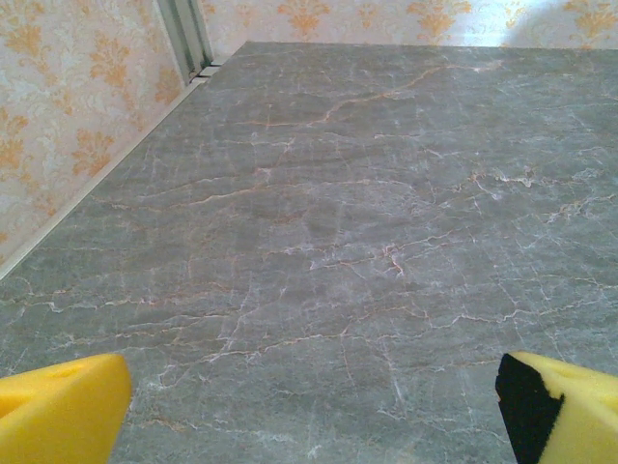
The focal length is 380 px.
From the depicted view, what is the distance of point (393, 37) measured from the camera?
412mm

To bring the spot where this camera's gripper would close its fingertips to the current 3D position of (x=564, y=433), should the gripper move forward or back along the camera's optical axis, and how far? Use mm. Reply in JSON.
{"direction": "back", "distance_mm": 24}

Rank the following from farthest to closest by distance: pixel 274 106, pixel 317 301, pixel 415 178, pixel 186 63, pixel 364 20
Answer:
pixel 186 63
pixel 364 20
pixel 274 106
pixel 415 178
pixel 317 301

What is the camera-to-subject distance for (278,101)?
1.148ft

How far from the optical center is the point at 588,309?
0.586ft

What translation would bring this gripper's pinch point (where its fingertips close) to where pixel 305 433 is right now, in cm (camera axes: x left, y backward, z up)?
(0.1, -6.0, -4.7)

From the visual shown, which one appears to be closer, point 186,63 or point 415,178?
point 415,178

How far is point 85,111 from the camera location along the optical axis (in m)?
0.357

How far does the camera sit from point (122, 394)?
95 mm

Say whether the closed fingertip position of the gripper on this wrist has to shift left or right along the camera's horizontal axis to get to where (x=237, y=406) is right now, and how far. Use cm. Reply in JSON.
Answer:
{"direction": "left", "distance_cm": 3.0}

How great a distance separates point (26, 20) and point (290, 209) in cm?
26.3

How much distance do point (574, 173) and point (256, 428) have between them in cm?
24.5

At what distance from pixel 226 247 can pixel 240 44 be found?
344 millimetres

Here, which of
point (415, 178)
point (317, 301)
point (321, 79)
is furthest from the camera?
point (321, 79)

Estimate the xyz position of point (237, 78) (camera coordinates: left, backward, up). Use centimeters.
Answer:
(7.0, -39.2, 16.0)

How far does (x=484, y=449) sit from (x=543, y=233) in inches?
4.98

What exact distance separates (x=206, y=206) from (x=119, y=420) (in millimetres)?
178

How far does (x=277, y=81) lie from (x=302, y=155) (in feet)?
0.436

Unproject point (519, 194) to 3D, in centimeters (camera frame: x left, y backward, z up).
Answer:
(-13.5, -23.6, 2.4)

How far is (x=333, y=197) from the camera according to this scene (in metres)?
0.251

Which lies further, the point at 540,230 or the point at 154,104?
the point at 154,104

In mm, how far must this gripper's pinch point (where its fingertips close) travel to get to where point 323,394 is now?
79

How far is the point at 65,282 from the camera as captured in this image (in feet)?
0.732

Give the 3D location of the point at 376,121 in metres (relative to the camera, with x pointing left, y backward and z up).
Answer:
(-0.059, -0.310, 0.091)

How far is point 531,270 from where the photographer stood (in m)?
0.197

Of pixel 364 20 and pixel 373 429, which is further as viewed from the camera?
pixel 364 20

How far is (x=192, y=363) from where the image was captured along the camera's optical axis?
18.0 centimetres
